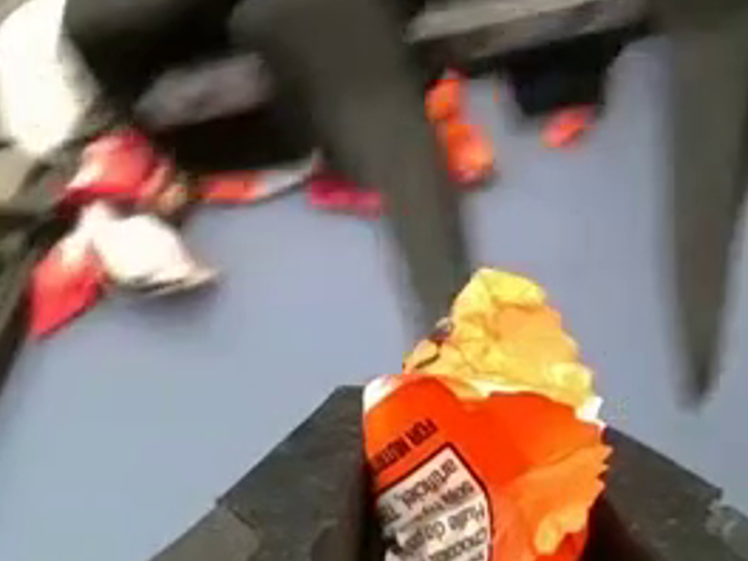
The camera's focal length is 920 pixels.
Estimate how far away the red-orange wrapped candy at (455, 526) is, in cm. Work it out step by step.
True span ≈ 1.8 cm
Edges: (377, 524), (586, 530)
Span in the image = √((586 − 377)² + (530 − 524)²) = 209 px
Depth = focal length × true span / span in the image = 920 × 1.8 / 209 = 7.9 cm
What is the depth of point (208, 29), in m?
0.18
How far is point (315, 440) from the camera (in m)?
0.09
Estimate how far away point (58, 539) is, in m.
0.41
